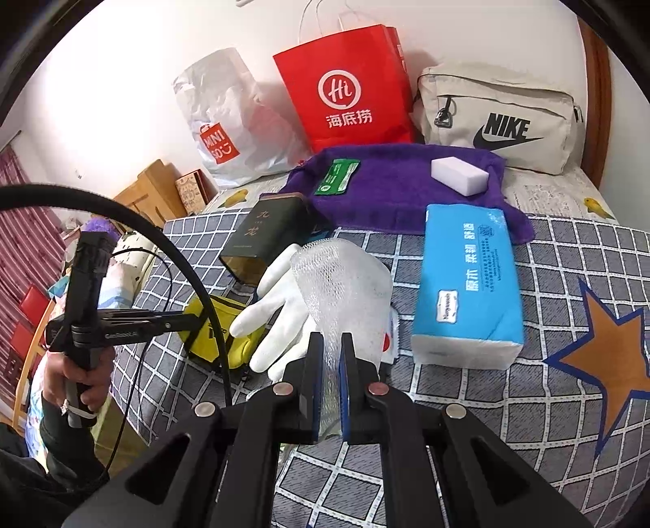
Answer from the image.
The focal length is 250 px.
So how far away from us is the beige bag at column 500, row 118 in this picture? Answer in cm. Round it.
29 cm
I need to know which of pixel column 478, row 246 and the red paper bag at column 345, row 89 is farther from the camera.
The red paper bag at column 345, row 89
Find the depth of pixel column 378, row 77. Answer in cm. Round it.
33 cm
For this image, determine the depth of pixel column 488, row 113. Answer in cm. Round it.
30 cm
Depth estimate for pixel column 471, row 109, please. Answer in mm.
309 mm
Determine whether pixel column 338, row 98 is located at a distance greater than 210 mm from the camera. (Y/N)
Y
